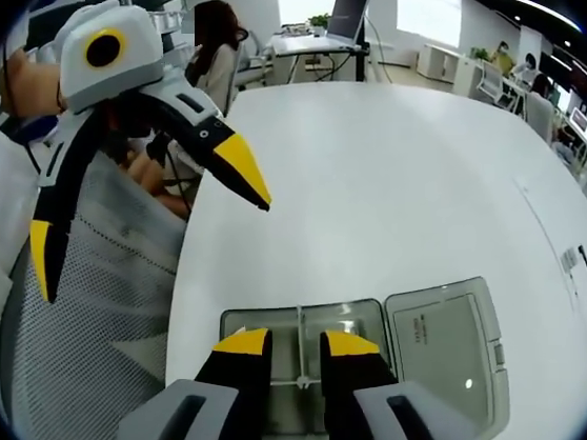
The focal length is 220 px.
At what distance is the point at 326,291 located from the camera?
0.198 metres

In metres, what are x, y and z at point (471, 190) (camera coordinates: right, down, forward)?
(0.276, -0.051, 0.261)

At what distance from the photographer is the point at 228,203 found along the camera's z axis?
282 millimetres

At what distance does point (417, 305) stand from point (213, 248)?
0.706 ft

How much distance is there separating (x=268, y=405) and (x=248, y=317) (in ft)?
0.271

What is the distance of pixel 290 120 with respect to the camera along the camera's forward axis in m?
0.412

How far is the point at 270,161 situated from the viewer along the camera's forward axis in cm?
33.0

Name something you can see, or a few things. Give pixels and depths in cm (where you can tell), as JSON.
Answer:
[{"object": "clear plastic box", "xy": [348, 316]}, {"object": "desk", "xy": [401, 185], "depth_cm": 27.5}]

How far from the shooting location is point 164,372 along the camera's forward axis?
0.532ft

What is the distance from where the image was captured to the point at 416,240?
220 millimetres

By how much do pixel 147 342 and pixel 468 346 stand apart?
0.311 metres

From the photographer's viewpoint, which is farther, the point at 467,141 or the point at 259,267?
the point at 467,141

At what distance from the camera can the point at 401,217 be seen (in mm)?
242

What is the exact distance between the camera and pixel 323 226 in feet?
0.804

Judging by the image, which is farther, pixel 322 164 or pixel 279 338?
pixel 322 164

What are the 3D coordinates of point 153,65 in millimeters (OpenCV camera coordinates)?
(-99, -111, 105)

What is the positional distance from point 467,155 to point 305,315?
412mm

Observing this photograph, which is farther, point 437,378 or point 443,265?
point 443,265
